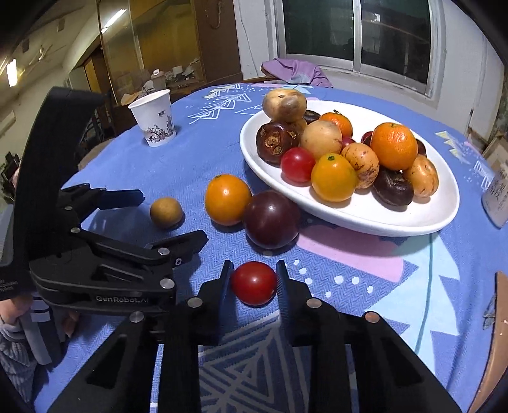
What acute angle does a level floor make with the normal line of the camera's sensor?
47 degrees
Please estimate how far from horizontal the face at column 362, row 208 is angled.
2 degrees
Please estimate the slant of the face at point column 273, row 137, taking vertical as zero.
41 degrees
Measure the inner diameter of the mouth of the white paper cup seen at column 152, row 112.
6.4 cm
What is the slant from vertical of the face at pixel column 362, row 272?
90 degrees
